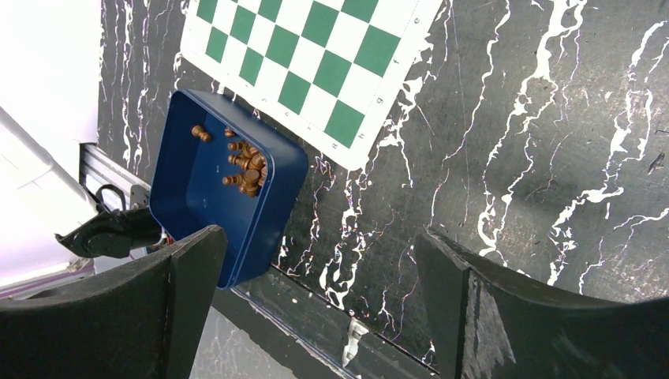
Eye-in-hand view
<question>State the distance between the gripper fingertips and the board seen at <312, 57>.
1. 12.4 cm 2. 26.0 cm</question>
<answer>2</answer>
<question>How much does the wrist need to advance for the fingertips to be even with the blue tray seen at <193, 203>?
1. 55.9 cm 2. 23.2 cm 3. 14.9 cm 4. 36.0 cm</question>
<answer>2</answer>
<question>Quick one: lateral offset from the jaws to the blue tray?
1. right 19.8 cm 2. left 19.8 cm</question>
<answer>2</answer>
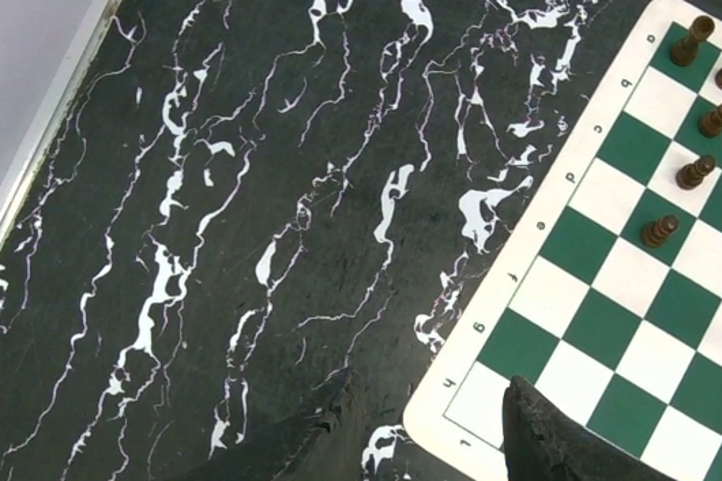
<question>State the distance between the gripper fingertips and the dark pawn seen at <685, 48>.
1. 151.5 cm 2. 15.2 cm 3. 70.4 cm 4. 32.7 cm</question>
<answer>4</answer>
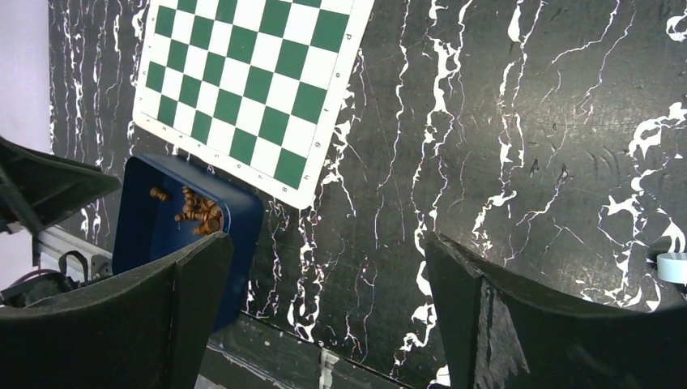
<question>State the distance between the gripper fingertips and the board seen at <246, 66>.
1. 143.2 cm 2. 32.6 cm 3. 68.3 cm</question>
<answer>2</answer>
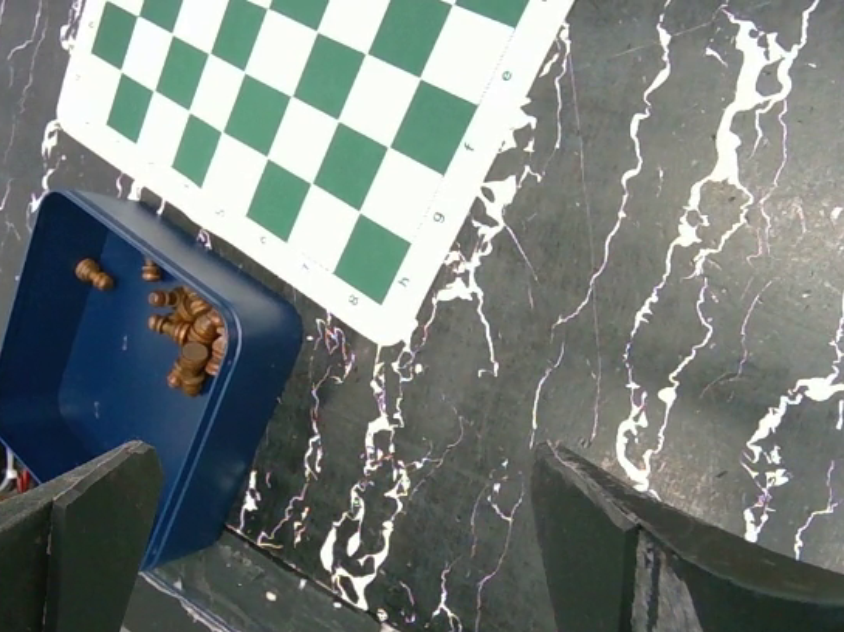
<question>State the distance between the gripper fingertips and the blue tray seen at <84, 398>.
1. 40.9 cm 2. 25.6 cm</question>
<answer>1</answer>
